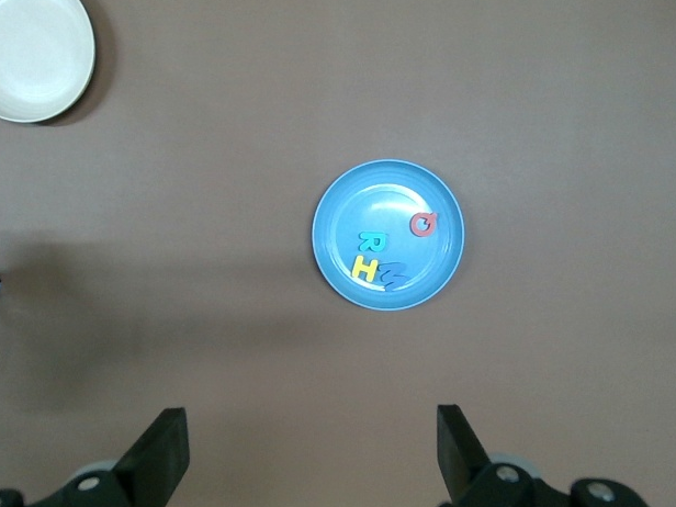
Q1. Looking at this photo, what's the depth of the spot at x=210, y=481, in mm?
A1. 629

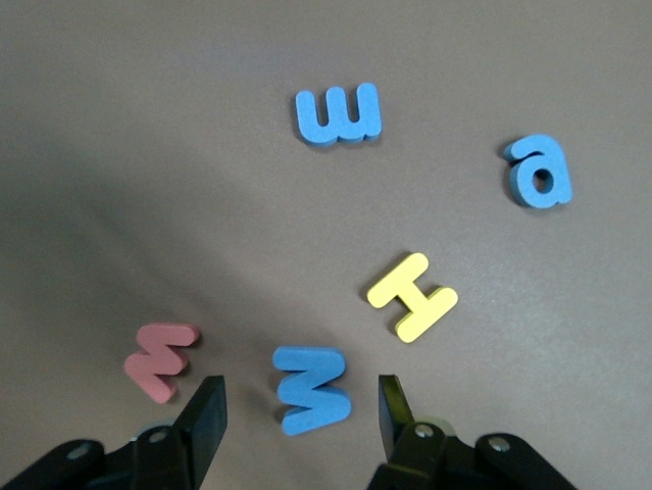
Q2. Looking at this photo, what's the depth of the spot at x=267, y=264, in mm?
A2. 182

